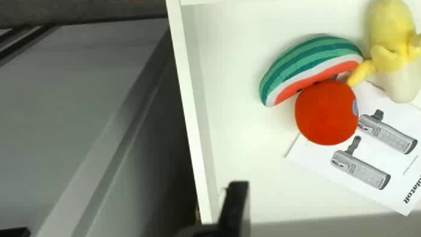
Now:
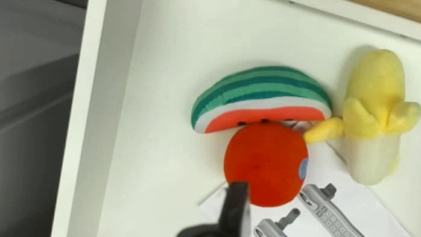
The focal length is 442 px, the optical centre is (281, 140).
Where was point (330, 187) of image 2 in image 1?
[378, 112]
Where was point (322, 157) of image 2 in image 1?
[365, 92]
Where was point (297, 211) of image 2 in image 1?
[358, 137]
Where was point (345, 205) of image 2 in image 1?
[393, 121]
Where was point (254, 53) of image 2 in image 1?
[290, 33]
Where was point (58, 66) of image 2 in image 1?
[136, 88]
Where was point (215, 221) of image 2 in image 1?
[299, 164]
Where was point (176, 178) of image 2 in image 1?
[262, 143]
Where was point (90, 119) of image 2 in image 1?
[199, 126]
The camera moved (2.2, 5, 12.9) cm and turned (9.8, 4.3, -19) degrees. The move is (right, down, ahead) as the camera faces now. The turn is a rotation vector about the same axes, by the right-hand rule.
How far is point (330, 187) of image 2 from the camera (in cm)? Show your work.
Match in image 1: (378, 112)
Lens distortion: small
Corrected for the turn = (378, 112) rotated by (-9.8, -4.3, 19) degrees = (336, 214)
Parallax in y = 214 - 187 = 27 px
Pixels from centre = 214 - 140 = 74 px
Depth = (focal length × move down - pixels from centre × move ahead) / parallax = (442 × 5 - 74 × 12.9) / 27 = (2210 - 954.6) / 27 = 1255.4 / 27 = 46.5 cm
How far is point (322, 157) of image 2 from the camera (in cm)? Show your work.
Match in image 1: (365, 92)
Lens distortion: small
Corrected for the turn = (365, 92) rotated by (-9.8, -4.3, 19) degrees = (330, 191)
Parallax in y = 191 - 157 = 34 px
Pixels from centre = 191 - 140 = 51 px
Depth = (focal length × move down - pixels from centre × move ahead) / parallax = (442 × 5 - 51 × 12.9) / 34 = (2210 - 657.9) / 34 = 1552.1 / 34 = 45.6 cm
